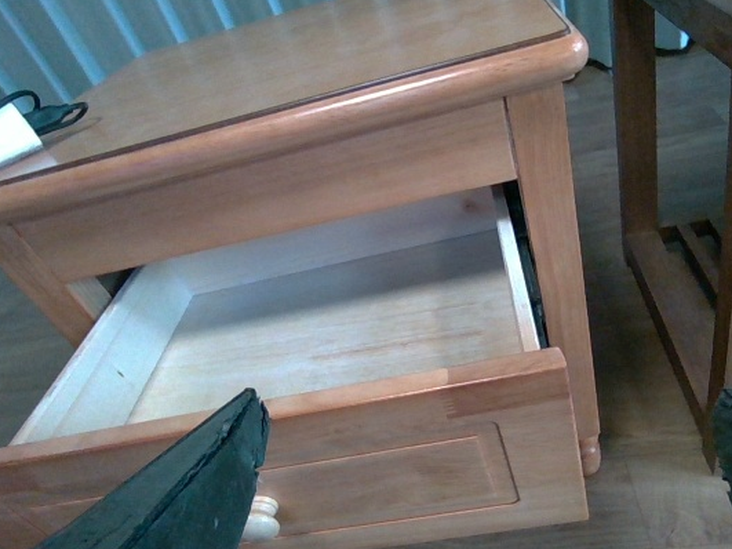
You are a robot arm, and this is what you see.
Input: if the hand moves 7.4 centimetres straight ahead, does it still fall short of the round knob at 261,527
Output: yes
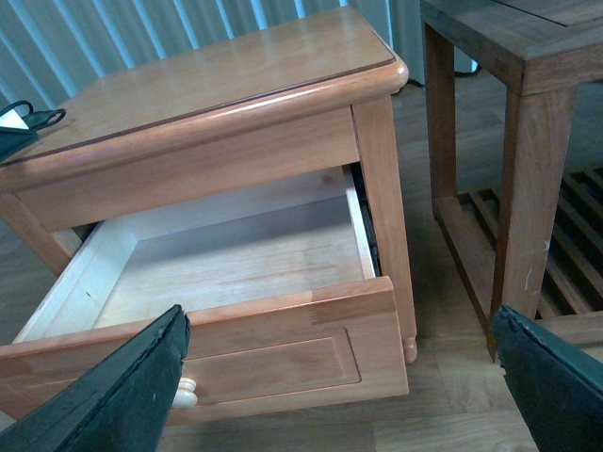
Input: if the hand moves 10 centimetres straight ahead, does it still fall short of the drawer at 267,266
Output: yes
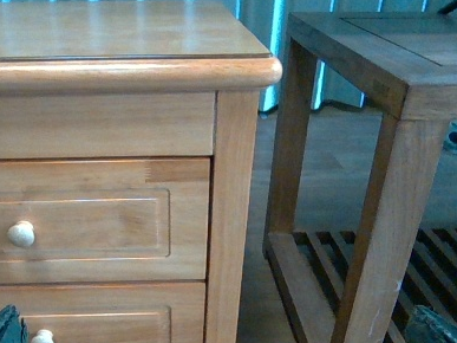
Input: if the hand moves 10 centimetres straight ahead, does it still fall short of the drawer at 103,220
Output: yes
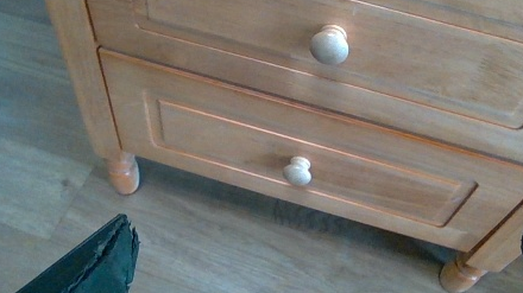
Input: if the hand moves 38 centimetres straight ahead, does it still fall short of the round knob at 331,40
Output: no
